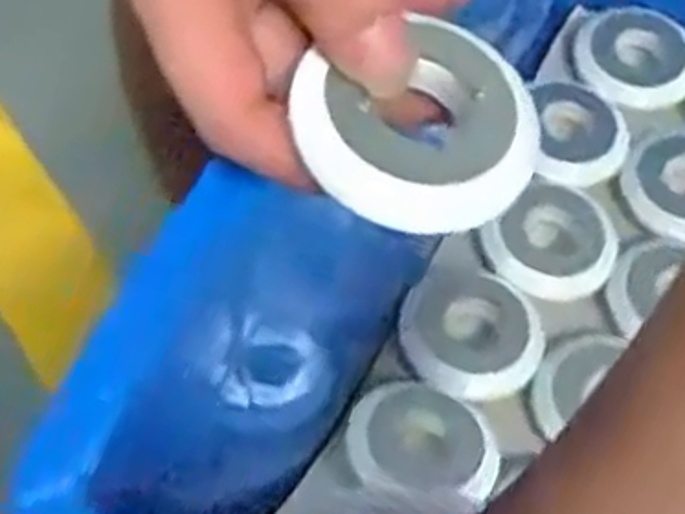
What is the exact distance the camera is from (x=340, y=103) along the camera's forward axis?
9.97 inches

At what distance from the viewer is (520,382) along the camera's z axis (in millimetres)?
453

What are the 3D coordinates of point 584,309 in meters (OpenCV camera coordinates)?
(0.100, 0.021, 0.477)

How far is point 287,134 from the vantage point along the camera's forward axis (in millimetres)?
258

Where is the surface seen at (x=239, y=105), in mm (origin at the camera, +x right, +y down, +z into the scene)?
(-24, -35, 255)

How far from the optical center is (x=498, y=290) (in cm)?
46.9

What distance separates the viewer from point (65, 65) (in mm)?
1182

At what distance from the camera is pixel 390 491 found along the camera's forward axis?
16.38 inches

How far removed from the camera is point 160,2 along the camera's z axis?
24.5 centimetres

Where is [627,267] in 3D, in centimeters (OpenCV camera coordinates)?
(11.9, 0.4, 48.0)

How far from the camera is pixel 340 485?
419 mm

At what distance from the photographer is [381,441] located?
1.406 feet
